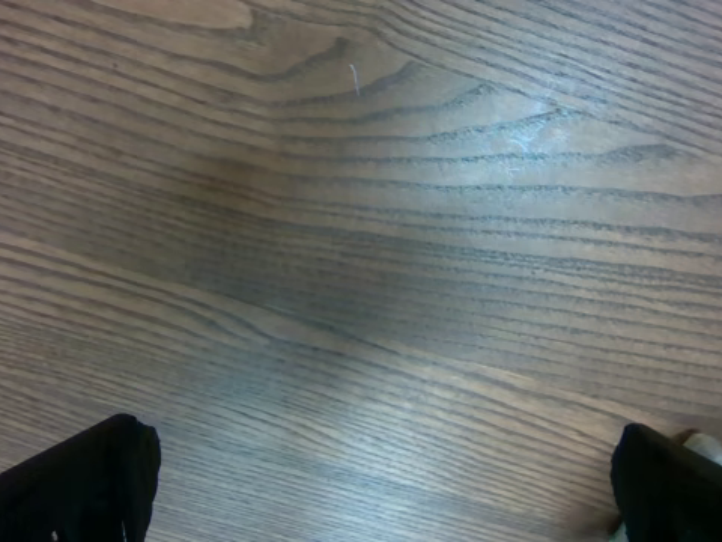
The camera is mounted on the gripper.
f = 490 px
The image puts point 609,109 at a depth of 0.201 m.
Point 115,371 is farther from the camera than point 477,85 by 0.038 m.
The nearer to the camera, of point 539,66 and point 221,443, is point 539,66.
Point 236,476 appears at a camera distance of 0.250 m.
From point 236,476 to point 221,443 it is 0.020 m.
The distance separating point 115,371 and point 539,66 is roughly 0.236 m.
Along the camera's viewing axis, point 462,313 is 0.224 m out.
